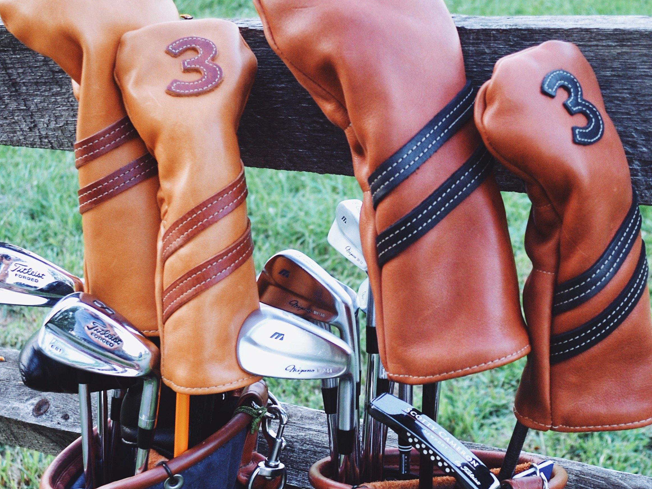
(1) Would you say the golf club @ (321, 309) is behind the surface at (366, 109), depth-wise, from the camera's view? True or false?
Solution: true
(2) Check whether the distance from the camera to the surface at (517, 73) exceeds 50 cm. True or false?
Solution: true
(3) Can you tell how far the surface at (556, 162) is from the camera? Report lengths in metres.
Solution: ~0.721 m
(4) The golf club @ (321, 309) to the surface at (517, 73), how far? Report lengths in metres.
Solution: ~0.237 m
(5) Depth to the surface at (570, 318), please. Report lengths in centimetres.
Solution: ~75.8 cm
